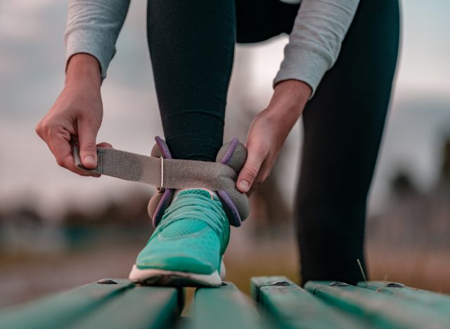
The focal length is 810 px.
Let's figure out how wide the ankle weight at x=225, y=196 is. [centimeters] About 9.8 centimeters, judging by the image.
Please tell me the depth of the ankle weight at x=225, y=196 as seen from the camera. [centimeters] About 98.5 centimeters.
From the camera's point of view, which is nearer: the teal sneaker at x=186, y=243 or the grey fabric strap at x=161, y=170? the teal sneaker
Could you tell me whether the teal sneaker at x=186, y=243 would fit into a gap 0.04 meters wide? Nope
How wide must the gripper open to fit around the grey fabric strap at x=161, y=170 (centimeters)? 3.5 centimeters wide.
